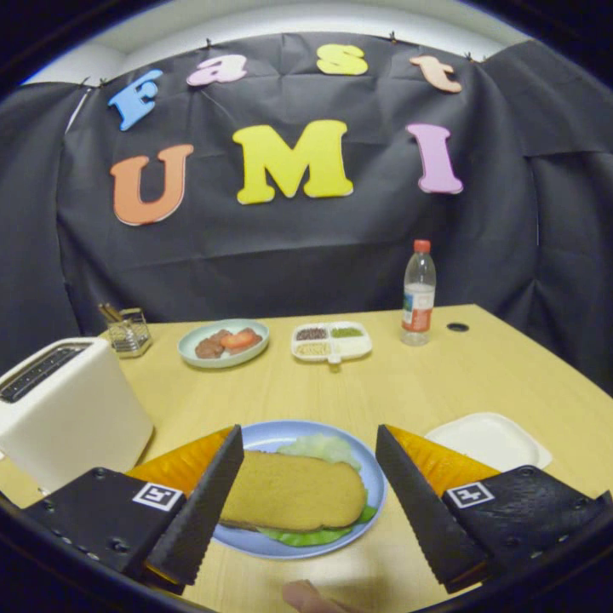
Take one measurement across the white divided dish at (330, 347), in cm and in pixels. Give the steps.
Physical size ≈ 16.1 cm
Opposite edges: (291, 346), (370, 339)
Size in pixels = √((370 − 291)² + (346 − 339)²) = 79 px
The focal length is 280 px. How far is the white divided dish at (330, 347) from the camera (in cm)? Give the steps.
Distance = focal length × physical size / size in pixels = 280 × 16.1 / 79 = 57.1 cm
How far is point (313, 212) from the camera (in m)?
0.780
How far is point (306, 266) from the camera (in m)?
0.821
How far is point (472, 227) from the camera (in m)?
0.789
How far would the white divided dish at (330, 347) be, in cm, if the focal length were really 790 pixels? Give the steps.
Distance = focal length × physical size / size in pixels = 790 × 16.1 / 79 = 161.0 cm
